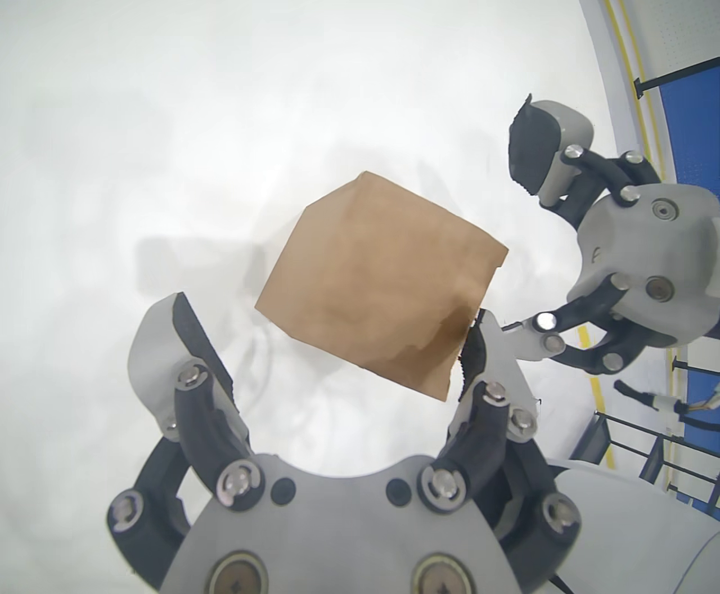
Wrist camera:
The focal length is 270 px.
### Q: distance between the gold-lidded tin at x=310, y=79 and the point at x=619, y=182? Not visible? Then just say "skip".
skip

### Can you tell how far the point at x=165, y=375 is from the camera?
Depth: 8.2 centimetres.

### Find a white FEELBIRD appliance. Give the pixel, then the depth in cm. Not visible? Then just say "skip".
skip

### Point to a brown carton, then give the depth in cm. Not visible? Then just say "skip".
x=382, y=293, 11.3 centimetres

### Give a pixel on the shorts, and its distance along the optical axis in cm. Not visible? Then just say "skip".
skip

